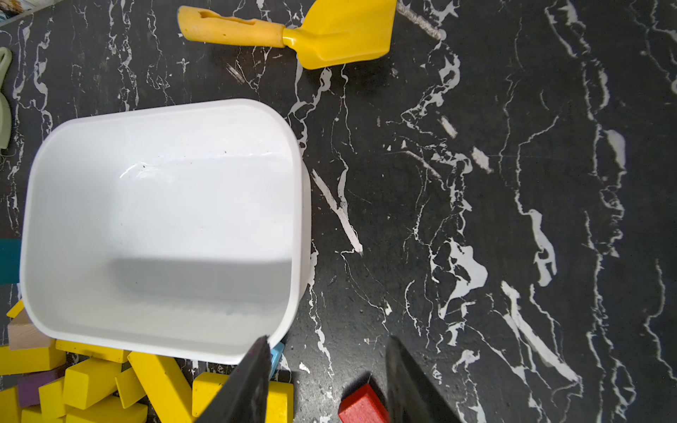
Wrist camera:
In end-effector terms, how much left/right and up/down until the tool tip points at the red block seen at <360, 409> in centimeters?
2.4 right, 11.5 down
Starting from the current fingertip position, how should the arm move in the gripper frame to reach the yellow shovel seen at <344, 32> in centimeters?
1.2 right, 12.8 up, 18.9 forward
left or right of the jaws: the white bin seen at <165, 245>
left
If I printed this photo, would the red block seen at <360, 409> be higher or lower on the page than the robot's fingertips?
lower
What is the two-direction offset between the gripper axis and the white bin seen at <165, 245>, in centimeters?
16.5 left, 4.5 down
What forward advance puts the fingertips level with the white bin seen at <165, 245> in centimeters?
13.6
